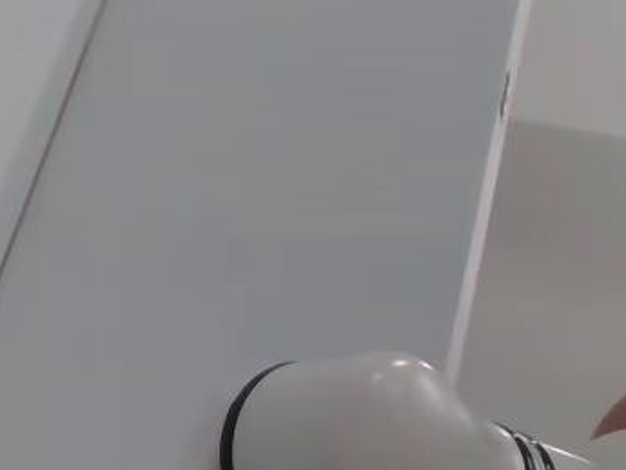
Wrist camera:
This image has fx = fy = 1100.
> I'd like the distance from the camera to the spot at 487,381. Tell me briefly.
198.5 cm from the camera.
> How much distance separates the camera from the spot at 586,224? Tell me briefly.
About 210.8 cm from the camera.
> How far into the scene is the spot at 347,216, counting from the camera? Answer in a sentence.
It's roughly 91.8 cm from the lens.
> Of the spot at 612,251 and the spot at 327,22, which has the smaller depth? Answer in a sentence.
The spot at 327,22 is closer.
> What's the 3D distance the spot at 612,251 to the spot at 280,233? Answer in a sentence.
They're about 130.3 cm apart.
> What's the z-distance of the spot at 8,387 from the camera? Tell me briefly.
Roughly 88.2 cm from the viewpoint.
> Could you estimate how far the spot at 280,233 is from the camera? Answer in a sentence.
The depth is 91.8 cm.
